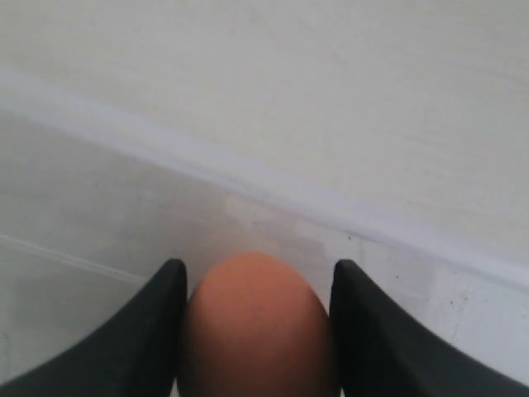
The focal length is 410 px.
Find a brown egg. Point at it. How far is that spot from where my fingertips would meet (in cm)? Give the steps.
Where the fingertips would meet: pixel (261, 290), depth ≈ 12.0 cm
Brown egg: pixel (258, 341), depth ≈ 8.9 cm
Ahead = object depth − fingertip depth = 8.9 − 12.0 = -3.1 cm
Right of the fingertips ≈ -0.1 cm
Down from the fingertips ≈ 0.3 cm
Distance = √(ahead² + right² + down²) = √((-3.1)² + (-0.1)² + 0.3²) = 3.1 cm
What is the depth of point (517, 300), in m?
0.153
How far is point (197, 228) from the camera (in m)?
0.134
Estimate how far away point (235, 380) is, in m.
0.087
